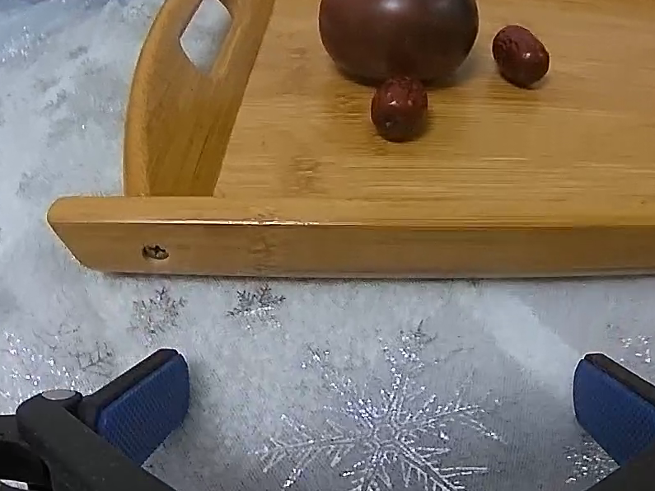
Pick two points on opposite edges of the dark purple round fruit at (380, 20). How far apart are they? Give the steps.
Real size: about 6.4 cm
Edges: (319, 21), (478, 19)
Size in pixels = sqrt((478 - 319)^2 + (21 - 19)^2) = 159 px
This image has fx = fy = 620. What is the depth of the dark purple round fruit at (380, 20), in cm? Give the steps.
Distance = focal length * real size / size in pixels = 620 * 6.4 / 159 = 25.0 cm
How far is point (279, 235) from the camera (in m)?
0.165
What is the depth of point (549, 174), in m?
0.213
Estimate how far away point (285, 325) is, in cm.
17.0
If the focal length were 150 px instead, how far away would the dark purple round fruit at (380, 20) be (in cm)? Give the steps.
Distance = focal length * real size / size in pixels = 150 * 6.4 / 159 = 6.0 cm
